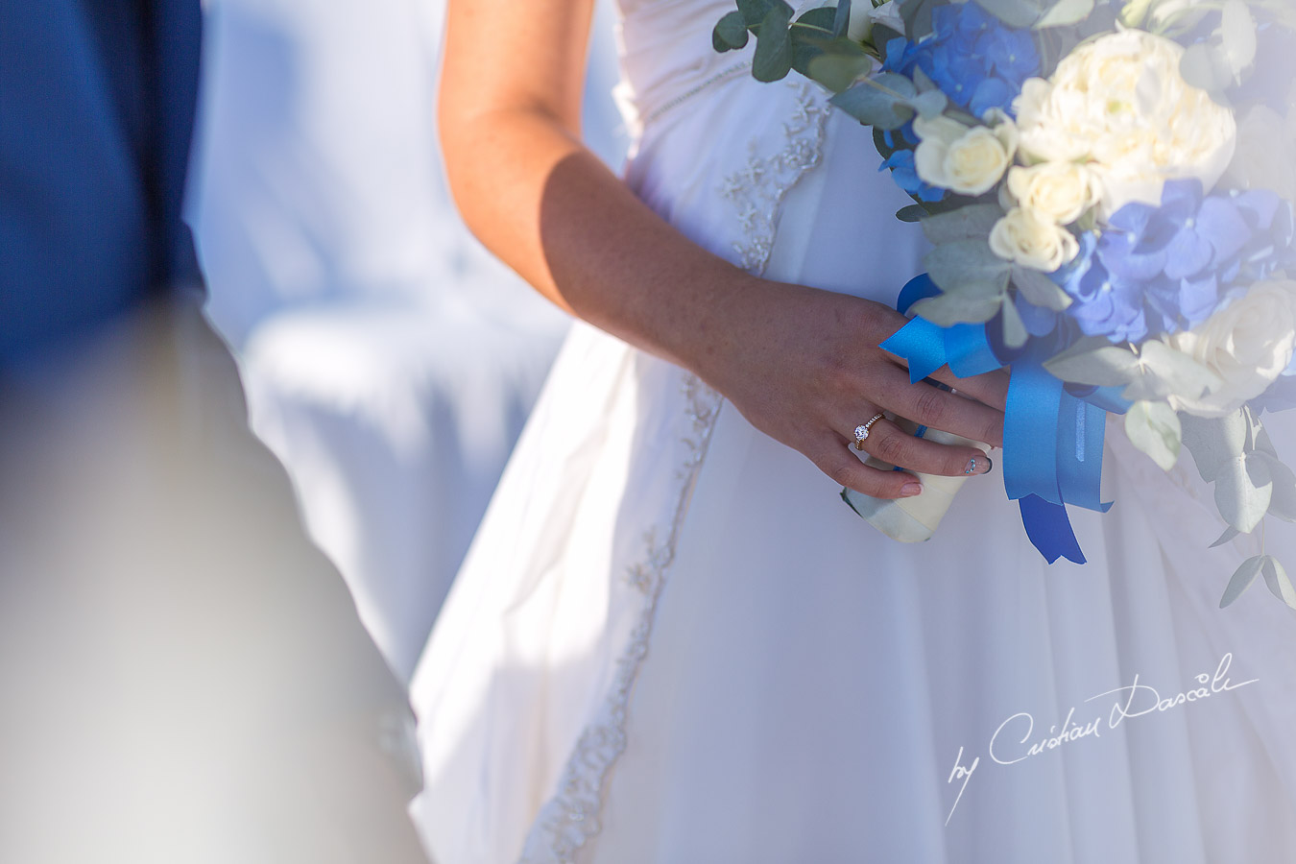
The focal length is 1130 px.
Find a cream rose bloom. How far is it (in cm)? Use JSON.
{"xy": [1125, 118], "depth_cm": 56.4}
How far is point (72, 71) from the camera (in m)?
0.46
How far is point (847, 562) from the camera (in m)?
0.77
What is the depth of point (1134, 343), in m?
0.60
